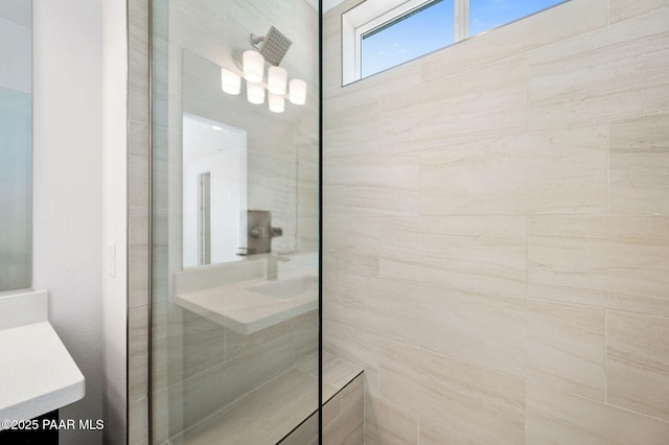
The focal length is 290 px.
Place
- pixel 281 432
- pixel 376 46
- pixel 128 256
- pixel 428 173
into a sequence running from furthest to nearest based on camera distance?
pixel 376 46 → pixel 428 173 → pixel 128 256 → pixel 281 432

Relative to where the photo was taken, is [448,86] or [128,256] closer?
[128,256]

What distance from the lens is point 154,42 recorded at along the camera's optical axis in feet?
2.90

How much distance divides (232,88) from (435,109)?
2.75 feet

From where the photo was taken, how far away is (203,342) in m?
0.79

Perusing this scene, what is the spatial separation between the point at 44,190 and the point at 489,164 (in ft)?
5.09

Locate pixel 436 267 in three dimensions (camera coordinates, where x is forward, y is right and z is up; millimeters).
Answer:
(1222, 426, -190)

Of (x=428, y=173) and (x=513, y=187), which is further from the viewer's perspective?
(x=428, y=173)

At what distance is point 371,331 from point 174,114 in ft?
3.97

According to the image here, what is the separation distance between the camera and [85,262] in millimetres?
1055

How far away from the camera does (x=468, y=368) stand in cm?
115

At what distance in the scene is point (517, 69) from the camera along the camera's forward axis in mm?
1046

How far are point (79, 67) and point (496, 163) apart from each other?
153 centimetres

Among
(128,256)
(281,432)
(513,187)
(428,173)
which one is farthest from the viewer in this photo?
(428,173)

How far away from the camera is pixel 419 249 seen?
1267 mm

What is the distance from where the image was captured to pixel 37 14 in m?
0.95

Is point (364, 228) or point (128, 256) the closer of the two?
point (128, 256)

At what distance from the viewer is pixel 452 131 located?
3.87ft

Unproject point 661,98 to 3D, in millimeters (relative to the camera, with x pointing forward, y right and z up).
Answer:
(833, 931, 353)

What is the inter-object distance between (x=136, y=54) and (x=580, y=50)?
140 cm

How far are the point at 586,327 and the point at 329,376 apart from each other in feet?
3.36

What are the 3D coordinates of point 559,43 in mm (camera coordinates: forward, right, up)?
(975, 751, 597)

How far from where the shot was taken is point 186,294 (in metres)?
0.82
